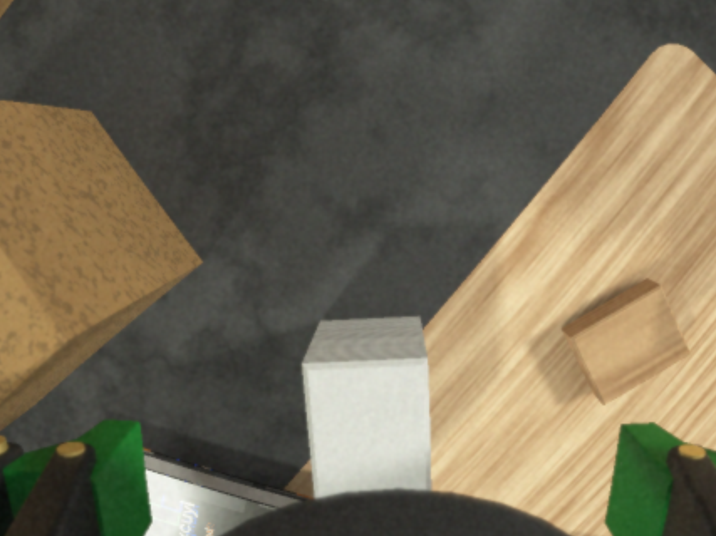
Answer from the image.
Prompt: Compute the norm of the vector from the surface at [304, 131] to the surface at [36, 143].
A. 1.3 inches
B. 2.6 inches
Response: B

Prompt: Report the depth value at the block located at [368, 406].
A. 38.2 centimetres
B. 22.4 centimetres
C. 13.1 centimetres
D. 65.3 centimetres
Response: C

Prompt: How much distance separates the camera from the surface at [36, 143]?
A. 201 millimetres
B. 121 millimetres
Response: B

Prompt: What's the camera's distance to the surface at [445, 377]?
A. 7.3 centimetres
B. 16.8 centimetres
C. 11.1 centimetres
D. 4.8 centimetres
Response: B

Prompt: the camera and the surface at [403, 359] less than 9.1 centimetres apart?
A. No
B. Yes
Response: A

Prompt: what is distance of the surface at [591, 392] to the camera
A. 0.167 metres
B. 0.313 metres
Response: A

